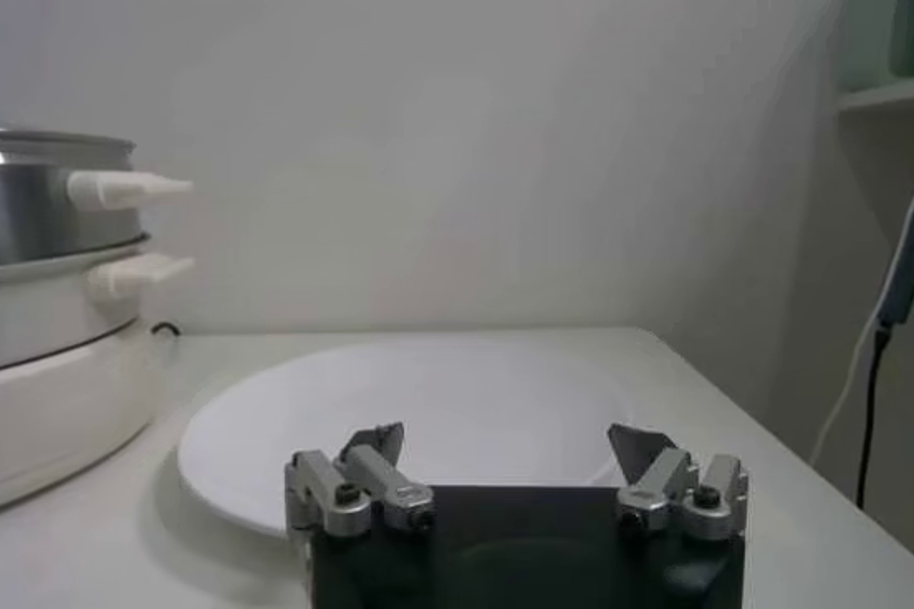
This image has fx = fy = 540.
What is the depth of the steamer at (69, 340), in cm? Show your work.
Real size ≈ 21.7 cm
Opposite edges: (69, 134), (69, 475)
Apparent size = 475 − 134 = 341 px
Distance from the camera = focal length × real size ÷ apparent size = 540 × 21.7 ÷ 341 = 34.4 cm
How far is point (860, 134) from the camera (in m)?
0.653
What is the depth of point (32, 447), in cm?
32.8
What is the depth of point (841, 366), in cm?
73.4
